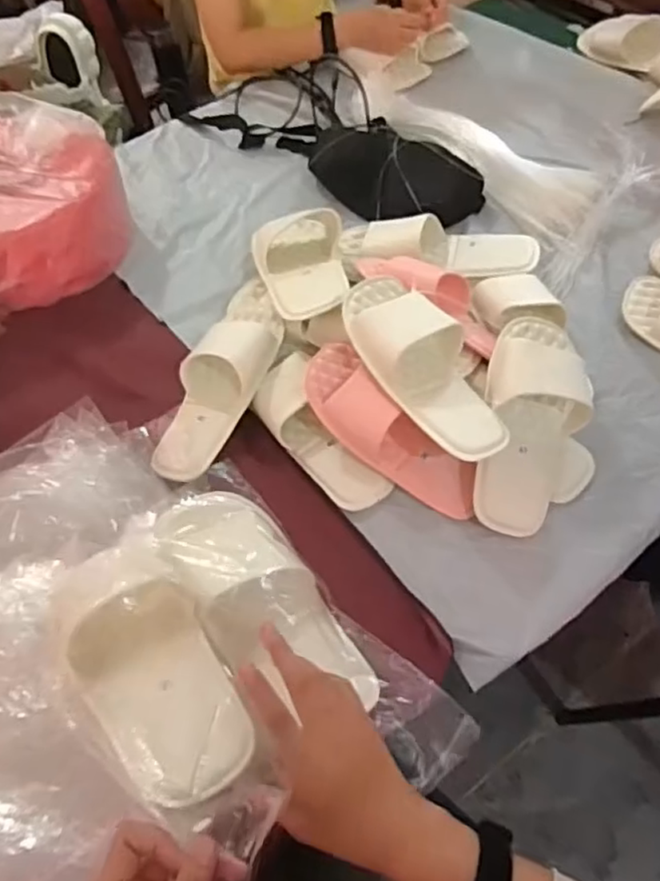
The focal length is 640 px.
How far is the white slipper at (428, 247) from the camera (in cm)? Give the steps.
Edges: (339, 239), (540, 253)
Actual size across the line of sight ≈ 26.3 cm
Size in the image = sqrt((540 - 339)^2 + (253 - 239)^2) = 201 px
Depth = focal length * actual size / size in the image = 640 * 26.3 / 201 = 83.7 cm
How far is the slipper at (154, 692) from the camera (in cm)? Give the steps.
Edges: (90, 558), (209, 798)
Actual size across the line of sight ≈ 20.3 cm
Size in the image = sqrt((209 - 90)^2 + (798 - 558)^2) = 268 px
Depth = focal length * actual size / size in the image = 640 * 20.3 / 268 = 48.5 cm
